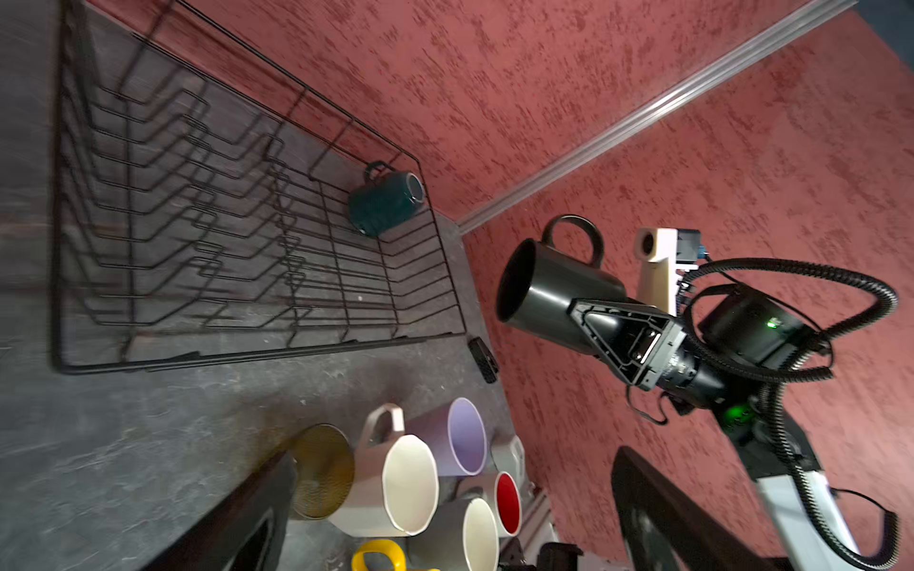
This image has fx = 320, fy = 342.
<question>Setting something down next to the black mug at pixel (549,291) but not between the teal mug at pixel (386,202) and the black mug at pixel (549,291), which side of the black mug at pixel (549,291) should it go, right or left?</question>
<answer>Right.</answer>
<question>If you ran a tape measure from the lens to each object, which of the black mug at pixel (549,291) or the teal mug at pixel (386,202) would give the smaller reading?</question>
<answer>The black mug.</answer>
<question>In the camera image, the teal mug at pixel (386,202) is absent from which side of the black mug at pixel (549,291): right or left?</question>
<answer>Right.</answer>
